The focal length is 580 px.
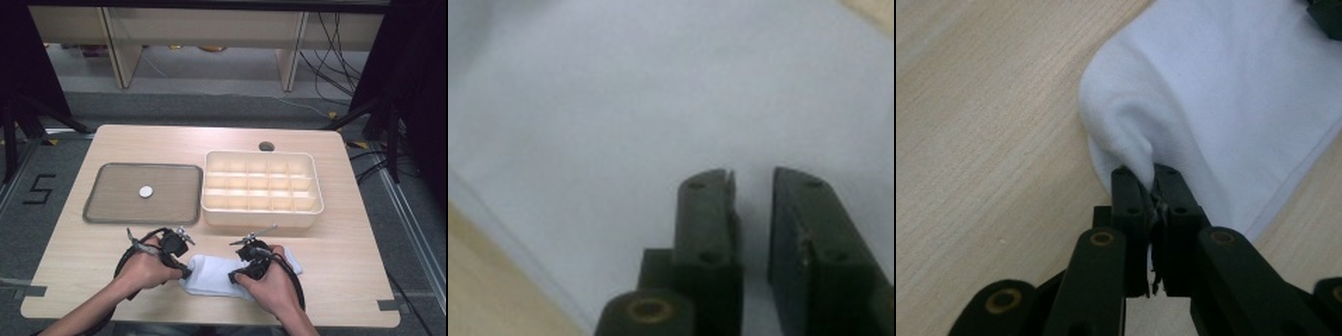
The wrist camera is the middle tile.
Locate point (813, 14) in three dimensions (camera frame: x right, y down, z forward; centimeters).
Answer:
(3.0, -3.2, 11.9)

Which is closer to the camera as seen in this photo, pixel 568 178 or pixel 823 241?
pixel 823 241

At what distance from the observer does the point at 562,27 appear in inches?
5.57

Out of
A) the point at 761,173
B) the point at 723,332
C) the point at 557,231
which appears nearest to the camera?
the point at 723,332

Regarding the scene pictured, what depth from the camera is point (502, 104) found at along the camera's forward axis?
0.146 m

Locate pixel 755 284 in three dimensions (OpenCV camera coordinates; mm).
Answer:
(16, 21, 105)

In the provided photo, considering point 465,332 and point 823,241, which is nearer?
point 823,241

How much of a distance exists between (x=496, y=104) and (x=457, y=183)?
0.023m

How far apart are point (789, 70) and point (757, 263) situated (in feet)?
0.136

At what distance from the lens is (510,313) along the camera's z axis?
13.8cm

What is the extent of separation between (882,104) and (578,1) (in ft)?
0.248

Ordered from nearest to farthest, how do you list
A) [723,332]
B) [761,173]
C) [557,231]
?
[723,332], [761,173], [557,231]

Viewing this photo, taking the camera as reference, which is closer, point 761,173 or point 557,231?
point 761,173

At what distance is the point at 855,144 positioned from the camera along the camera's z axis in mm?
112

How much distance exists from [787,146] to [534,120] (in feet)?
0.205

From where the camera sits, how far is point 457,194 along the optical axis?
14.8 cm

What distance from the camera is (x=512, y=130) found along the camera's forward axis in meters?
0.144

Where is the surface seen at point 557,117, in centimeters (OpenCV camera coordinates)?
(-2.7, -1.2, 13.9)

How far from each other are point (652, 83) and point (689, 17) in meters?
0.017

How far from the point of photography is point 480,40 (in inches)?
5.88

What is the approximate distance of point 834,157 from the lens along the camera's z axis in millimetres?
114

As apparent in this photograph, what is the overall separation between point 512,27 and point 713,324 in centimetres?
10.5

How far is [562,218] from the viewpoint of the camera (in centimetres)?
13.6
